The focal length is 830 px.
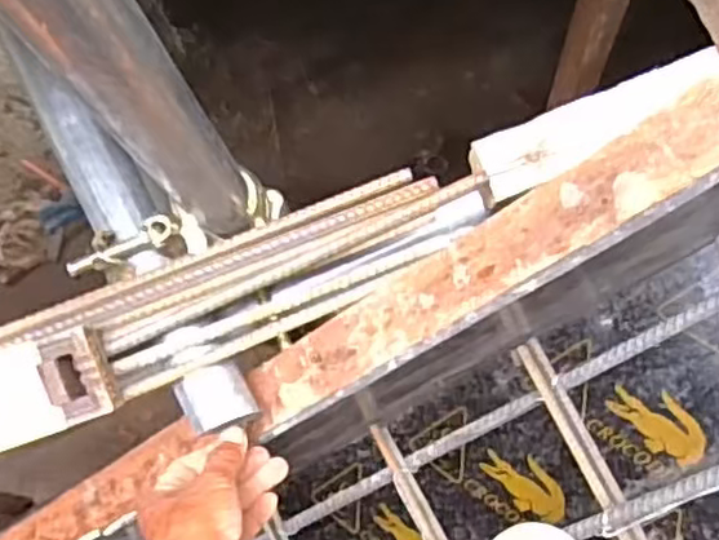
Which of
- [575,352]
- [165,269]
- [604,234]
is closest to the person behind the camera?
[604,234]

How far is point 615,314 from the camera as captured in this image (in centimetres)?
83.2

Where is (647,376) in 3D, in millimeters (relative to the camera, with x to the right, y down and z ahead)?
(295, 109, 814)

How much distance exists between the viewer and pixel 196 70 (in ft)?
7.965

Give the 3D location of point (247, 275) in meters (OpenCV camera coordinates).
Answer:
(-0.076, 0.006, 0.592)

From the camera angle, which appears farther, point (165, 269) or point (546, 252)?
point (165, 269)

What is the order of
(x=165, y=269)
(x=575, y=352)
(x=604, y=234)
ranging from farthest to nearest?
1. (x=575, y=352)
2. (x=165, y=269)
3. (x=604, y=234)

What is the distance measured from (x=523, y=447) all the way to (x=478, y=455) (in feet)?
0.206

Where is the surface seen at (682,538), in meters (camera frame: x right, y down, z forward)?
(0.334, 0.277, 0.803)

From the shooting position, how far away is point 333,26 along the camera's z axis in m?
2.228

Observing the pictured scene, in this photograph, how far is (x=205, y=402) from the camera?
591 millimetres

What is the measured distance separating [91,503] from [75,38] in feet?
1.718

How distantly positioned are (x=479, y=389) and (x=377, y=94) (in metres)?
1.507

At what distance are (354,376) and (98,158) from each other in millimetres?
234

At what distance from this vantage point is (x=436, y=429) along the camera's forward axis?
96.2cm

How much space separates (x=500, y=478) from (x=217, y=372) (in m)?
0.449

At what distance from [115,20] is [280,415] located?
343mm

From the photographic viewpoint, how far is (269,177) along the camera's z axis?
2398mm

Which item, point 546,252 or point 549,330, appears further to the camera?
point 549,330

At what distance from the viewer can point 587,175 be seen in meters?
0.488

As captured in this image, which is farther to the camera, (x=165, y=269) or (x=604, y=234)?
(x=165, y=269)

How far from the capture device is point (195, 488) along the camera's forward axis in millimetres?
537

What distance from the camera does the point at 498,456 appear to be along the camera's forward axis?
91.7cm
